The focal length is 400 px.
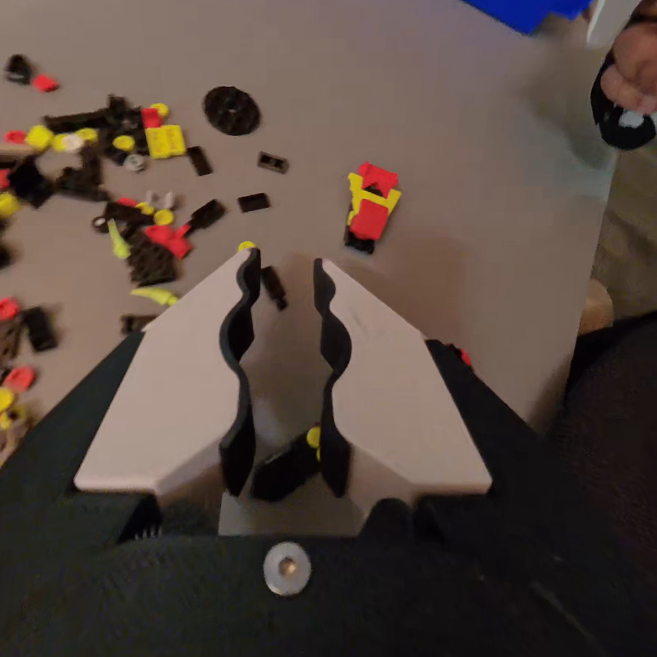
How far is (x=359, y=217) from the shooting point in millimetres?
207

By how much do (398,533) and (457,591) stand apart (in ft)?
0.034

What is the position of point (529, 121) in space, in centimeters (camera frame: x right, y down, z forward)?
(15.4, -16.3, 31.4)

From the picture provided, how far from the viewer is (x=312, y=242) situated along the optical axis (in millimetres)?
211

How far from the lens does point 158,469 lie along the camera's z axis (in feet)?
0.214

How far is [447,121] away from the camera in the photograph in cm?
27.9

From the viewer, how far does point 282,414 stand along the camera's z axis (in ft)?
0.593

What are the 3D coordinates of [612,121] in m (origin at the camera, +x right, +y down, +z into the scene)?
(0.183, -0.137, 0.267)

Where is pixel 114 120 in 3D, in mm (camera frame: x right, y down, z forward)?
(-107, -104, 181)

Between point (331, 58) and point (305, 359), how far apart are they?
0.678 feet

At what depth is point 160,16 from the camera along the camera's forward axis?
21.2 centimetres

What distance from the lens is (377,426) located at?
76mm

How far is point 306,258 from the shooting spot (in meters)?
0.207

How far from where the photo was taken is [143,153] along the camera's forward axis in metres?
0.185

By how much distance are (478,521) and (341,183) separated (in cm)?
20.1
